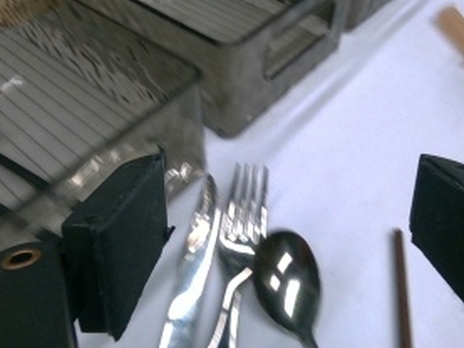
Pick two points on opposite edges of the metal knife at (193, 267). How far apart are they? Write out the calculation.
Actual size: about 1.4 cm
Edges: (182, 264), (208, 271)
Size in the image = sqrt((208 - 182)^2 + (271 - 264)^2) = 27 px
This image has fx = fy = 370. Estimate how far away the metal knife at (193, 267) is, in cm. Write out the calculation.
Depth = focal length * actual size / size in the image = 370 * 1.4 / 27 = 19.2 cm
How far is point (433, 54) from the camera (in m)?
0.33
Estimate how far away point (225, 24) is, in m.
0.34
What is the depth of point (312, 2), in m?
0.24
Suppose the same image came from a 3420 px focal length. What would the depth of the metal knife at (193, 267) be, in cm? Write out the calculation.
Depth = focal length * actual size / size in the image = 3420 * 1.4 / 27 = 177.3 cm
